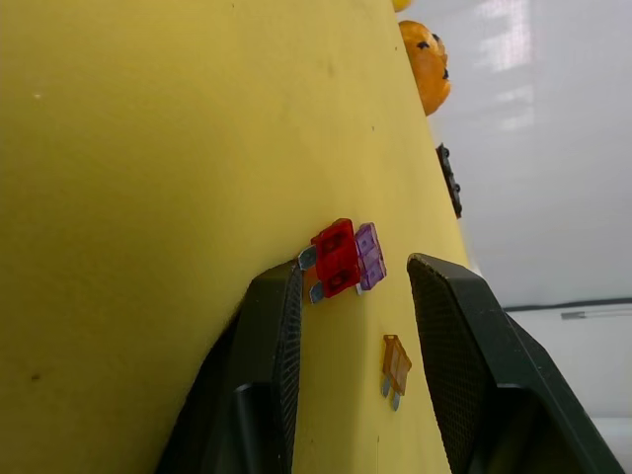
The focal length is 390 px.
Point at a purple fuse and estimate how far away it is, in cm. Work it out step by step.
Position in the image: (368, 257)
Edges: (367, 223), (373, 286)
Size in pixels = √((373 - 367)² + (286 - 223)²) = 63 px
Actual size ≈ 2.0 cm
Distance = focal length × actual size / size in pixels = 390 × 2.0 / 63 = 12.4 cm
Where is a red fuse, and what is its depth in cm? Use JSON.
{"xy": [337, 259], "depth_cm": 10.5}
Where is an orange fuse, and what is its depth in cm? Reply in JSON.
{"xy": [395, 365], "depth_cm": 13.5}
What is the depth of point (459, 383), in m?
0.07
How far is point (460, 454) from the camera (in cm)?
6.9
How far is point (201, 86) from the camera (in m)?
0.08
